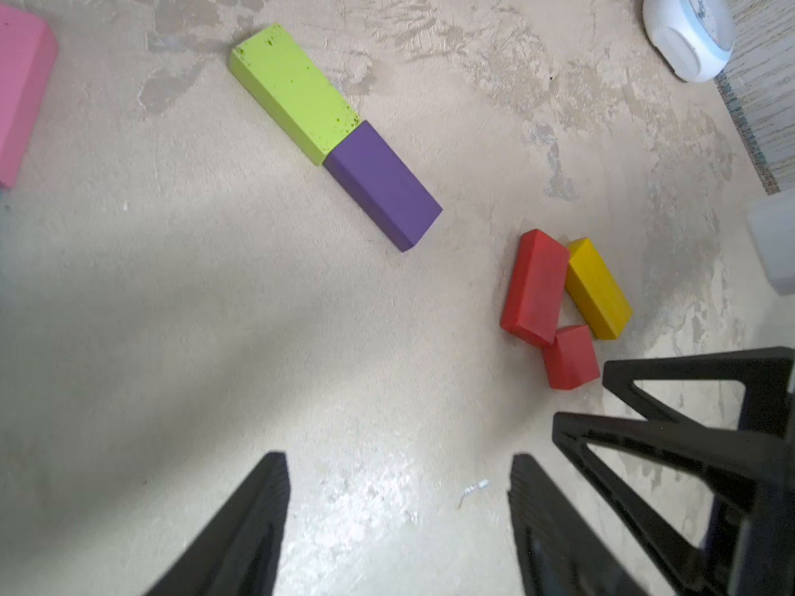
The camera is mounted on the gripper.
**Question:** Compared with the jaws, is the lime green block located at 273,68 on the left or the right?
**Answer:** left

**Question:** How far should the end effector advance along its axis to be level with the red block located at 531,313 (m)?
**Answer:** 0.125

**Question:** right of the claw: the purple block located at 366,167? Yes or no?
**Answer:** no

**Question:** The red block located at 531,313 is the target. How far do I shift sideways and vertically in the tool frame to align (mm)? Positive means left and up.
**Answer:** -74, -43

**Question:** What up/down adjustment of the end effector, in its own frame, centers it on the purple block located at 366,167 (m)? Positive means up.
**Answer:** 0.037

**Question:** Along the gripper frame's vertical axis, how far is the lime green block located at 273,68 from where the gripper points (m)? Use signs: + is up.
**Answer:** 0.079

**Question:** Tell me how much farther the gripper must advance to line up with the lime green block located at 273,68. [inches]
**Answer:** 5.5

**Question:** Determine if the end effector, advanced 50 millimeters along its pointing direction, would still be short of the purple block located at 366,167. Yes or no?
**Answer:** yes

